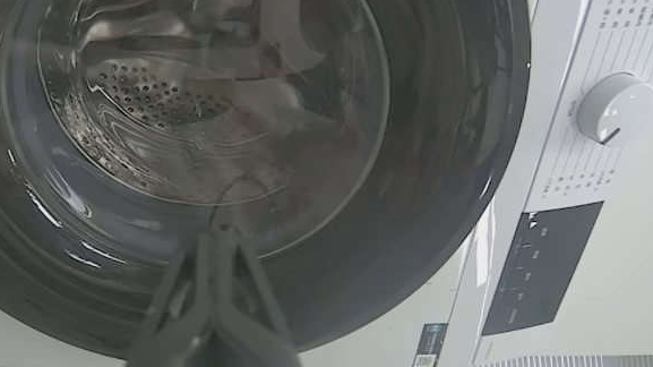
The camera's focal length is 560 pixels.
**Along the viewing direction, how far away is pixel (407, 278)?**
48.5cm

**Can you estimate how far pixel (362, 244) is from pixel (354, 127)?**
9.9cm

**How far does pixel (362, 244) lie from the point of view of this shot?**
48.2cm

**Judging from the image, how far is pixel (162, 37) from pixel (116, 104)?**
7.6cm

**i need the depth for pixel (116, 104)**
47.4cm

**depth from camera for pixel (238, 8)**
43.9cm

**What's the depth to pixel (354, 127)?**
46.5cm

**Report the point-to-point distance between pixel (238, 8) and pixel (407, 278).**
26.3cm

